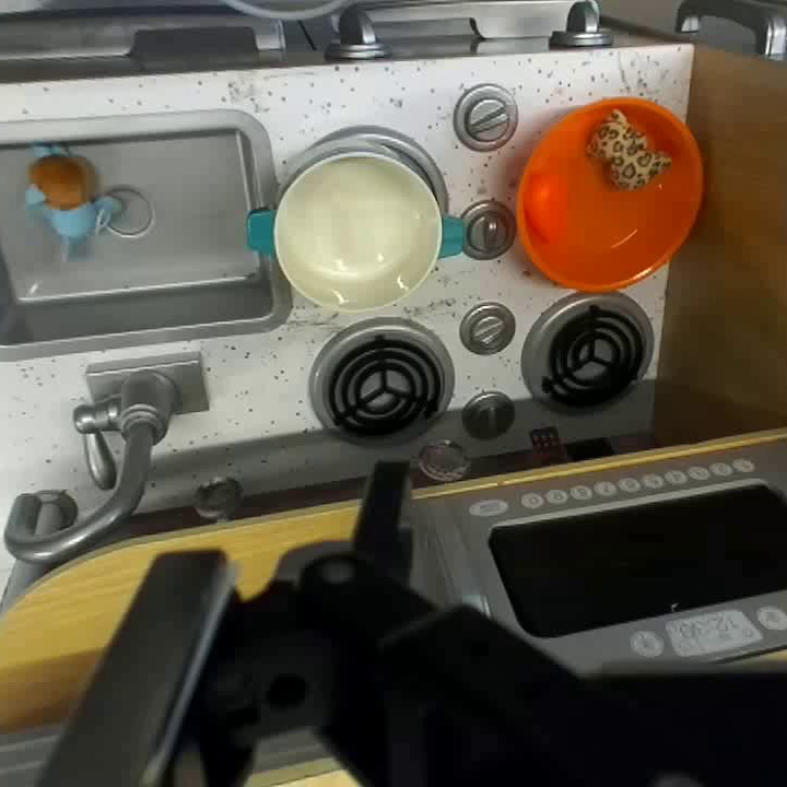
camera depth of the orange bowl at (600,236):
27.8 in
the orange bowl at (600,236)_width:
6.3 in
Euclidean the orange bowl at (600,236)–the blue-and-brown toy at (65,198):
17.2 in
the spotted toy at (624,150) depth from viewpoint:
26.2 in
measured depth of the blue-and-brown toy at (65,198):
24.9 in
